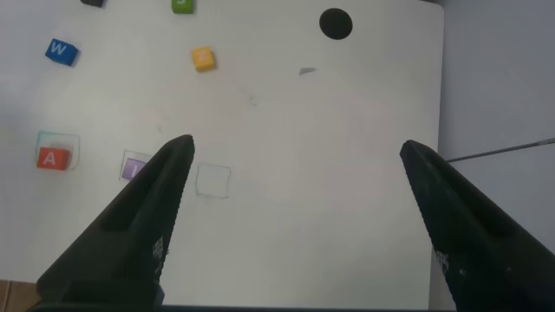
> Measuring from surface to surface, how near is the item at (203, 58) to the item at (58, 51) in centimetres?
17 centimeters
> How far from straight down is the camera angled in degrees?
11°
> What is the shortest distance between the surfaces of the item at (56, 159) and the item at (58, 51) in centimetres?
13 centimeters
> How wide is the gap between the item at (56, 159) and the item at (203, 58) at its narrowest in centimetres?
22 centimeters
